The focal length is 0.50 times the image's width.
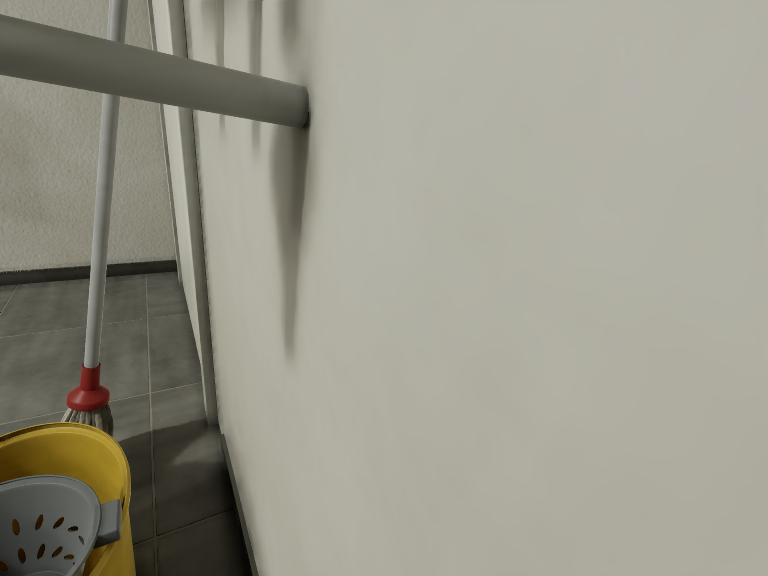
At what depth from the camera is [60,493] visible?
1.804 ft

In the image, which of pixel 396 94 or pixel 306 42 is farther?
pixel 306 42

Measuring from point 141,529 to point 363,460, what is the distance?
0.832 meters

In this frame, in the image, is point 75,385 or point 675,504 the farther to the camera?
point 75,385

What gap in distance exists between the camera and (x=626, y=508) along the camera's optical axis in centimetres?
8.8

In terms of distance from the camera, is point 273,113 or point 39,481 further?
point 39,481

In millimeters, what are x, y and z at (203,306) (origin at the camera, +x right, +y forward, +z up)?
(-415, 906, -43)

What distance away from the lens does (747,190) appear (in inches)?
2.51

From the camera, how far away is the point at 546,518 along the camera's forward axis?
108 millimetres

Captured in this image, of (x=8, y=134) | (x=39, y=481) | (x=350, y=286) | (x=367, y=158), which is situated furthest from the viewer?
(x=8, y=134)

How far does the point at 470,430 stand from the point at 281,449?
0.319m

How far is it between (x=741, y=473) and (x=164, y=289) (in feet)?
6.402

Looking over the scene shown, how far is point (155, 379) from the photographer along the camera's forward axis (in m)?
1.189

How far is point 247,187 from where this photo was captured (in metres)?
0.398

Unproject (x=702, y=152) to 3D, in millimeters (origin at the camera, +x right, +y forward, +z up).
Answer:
(55, 68, 24)

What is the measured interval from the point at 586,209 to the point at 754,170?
0.029m

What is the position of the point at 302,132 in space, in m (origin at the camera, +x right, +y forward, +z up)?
(-0.050, 0.241, 0.095)

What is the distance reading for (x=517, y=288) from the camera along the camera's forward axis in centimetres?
10.8

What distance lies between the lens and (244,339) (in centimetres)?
52.3

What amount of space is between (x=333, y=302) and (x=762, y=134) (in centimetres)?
19.1

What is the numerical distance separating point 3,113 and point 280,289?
1.797m

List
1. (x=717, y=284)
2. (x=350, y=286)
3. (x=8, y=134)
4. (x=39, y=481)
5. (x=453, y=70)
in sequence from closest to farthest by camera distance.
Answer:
1. (x=717, y=284)
2. (x=453, y=70)
3. (x=350, y=286)
4. (x=39, y=481)
5. (x=8, y=134)

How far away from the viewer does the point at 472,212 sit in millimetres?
120
